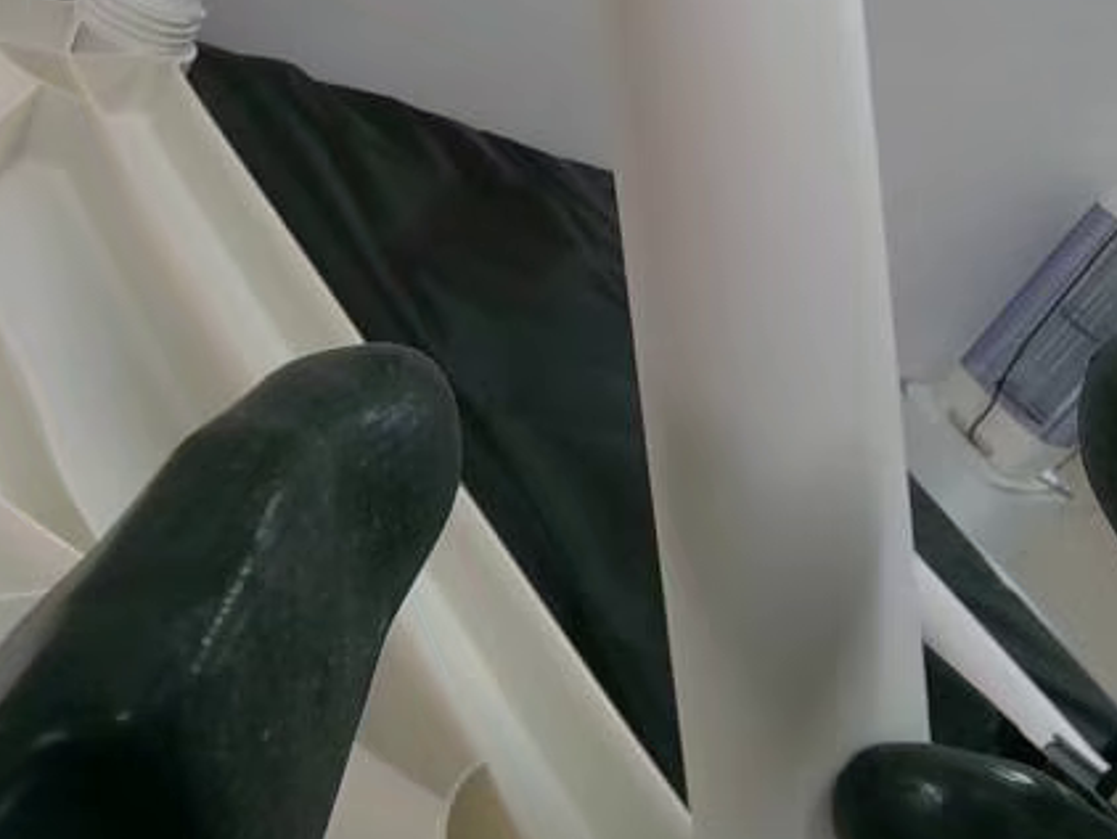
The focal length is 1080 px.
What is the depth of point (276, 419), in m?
0.080
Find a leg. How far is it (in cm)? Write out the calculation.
Pixel: (734, 326)
Endpoints: (630, 306), (888, 280)
Size in pixels = √((888 − 630)² + (306 − 280)²) = 259 px
Physical size ≈ 3.3 cm
Distance = focal length × physical size ÷ size in pixels = 1080 × 3.3 ÷ 259 = 13.8 cm
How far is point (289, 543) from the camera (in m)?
0.069
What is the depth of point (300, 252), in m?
0.445
